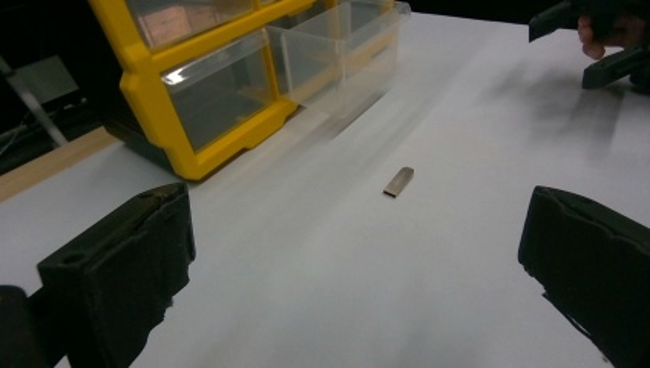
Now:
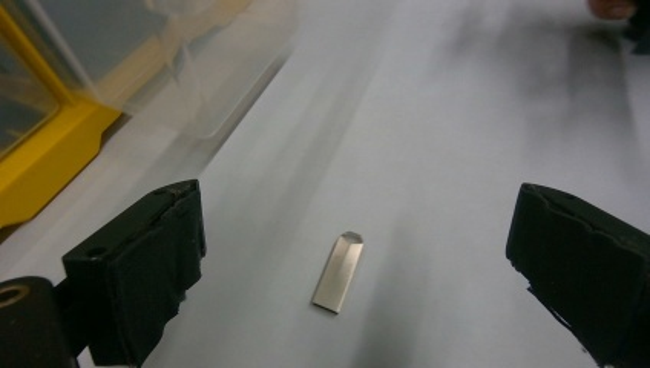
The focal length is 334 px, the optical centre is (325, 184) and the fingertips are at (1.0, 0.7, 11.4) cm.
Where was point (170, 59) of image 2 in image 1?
[337, 77]
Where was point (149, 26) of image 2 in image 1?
[332, 60]
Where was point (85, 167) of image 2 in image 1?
[275, 132]
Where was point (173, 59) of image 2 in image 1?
[338, 76]
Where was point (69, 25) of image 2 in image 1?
[296, 62]
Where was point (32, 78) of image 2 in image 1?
[266, 87]
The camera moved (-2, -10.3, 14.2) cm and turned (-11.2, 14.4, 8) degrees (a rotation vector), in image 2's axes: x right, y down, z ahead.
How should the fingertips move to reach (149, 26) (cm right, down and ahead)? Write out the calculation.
Match in image 1: (332, 60)
Lens distortion: small
With the camera's turn undone = (332, 60) rotated by (11.2, -14.4, -8) degrees = (218, -21)
Disparity in x = 218 − 149 = 69 px
Pixels from centre = 218 − 325 = -107 px
Depth = (focal length × move right − pixels from centre × move ahead) ÷ disparity = (334 × (-2) − (-107) × 14.2) ÷ 69 = (-668 − (-1519.4)) ÷ 69 = 851.4 ÷ 69 = 12.3 cm
Right of the camera = (x − centre x) × depth ÷ focal length = (149 − 325) × 12.3 ÷ 334 = -6.5 cm
Down from the camera = (y − centre y) × depth ÷ focal length = (26 − 184) × 12.3 ÷ 334 = -5.8 cm
From the fingertips = (right, down, depth) − fingertips = (-6.5, -5.8, 12.3) − (1.0, 0.7, 11.4) = (-7.5, -6.5, 0.9) cm
Would the fingertips close on that exact spot? no
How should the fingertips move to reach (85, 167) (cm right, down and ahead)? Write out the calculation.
Match in image 1: (275, 132)
Lens distortion: small
With the camera's turn undone = (275, 132) rotated by (11.2, -14.4, -8) degrees = (166, 70)
Disparity in y = 70 − 167 = -97 px
Pixels from centre = 70 − 184 = -114 px
Depth = (focal length × move down − pixels from centre × move ahead) ÷ disparity = (334 × (-10.3) − (-114) × 14.2) ÷ (-97) = (-3440.2 − (-1618.8)) ÷ (-97) = -1821.4 ÷ (-97) = 18.8 cm
Right of the camera ≈ -13.7 cm
Down from the camera ≈ -0.9 cm
From the fingertips = (right, down, depth) − fingertips = (-13.7, -0.9, 18.8) − (1.0, 0.7, 11.4) = (-14.7, -1.6, 7.4) cm
Would the fingertips close on that exact spot? no
